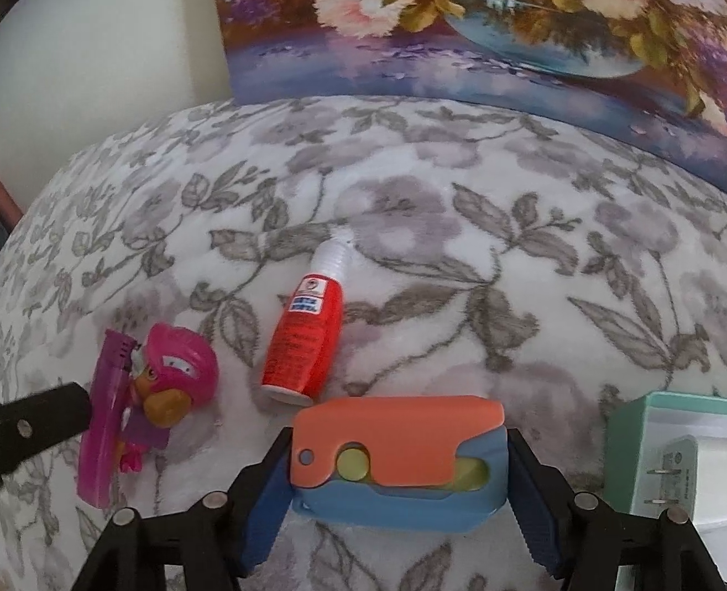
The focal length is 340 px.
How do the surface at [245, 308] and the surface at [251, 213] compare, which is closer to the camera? The surface at [245, 308].
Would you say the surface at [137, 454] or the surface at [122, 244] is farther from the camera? The surface at [122, 244].
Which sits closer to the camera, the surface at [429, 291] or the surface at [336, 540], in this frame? The surface at [336, 540].
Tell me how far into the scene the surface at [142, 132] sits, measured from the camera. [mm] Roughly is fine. 362 millimetres.
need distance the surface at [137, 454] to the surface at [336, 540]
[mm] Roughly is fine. 97 millimetres.
